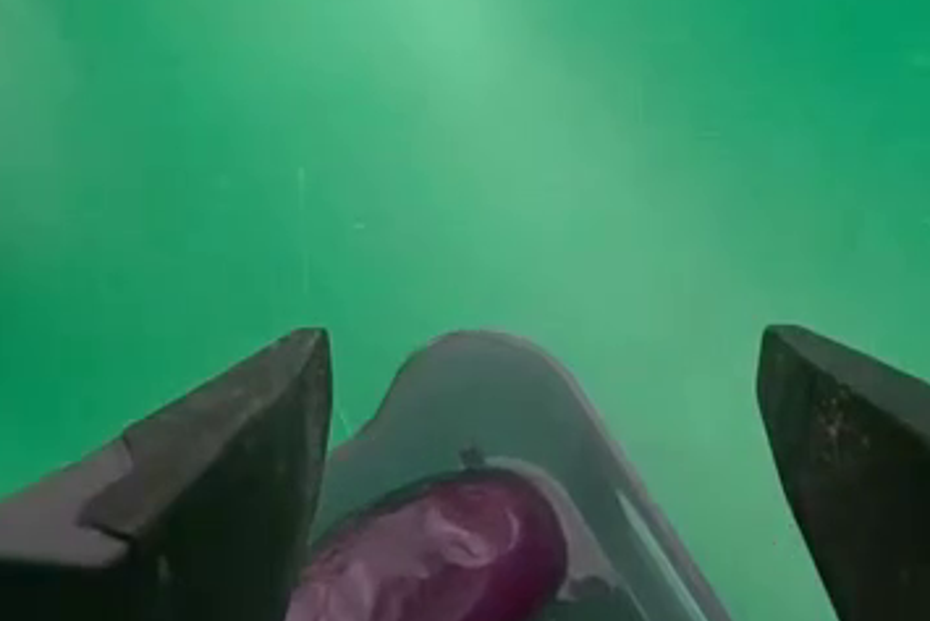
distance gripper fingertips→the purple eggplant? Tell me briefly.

approx 0.123 metres

